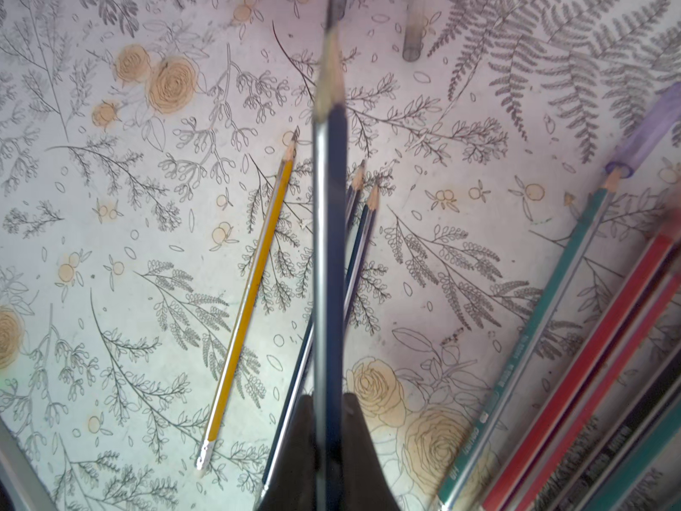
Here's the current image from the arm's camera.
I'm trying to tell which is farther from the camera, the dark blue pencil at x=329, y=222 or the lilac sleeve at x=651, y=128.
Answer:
That's the lilac sleeve.
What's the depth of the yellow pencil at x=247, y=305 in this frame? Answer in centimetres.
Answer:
Estimated at 15.7 cm.
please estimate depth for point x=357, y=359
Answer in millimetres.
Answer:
I'd estimate 151 mm.
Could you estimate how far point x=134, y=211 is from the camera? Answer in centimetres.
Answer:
18.2 cm or so.
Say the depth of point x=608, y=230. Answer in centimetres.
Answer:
The camera is 14.2 cm from point x=608, y=230.
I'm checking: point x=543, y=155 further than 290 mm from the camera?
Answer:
nope
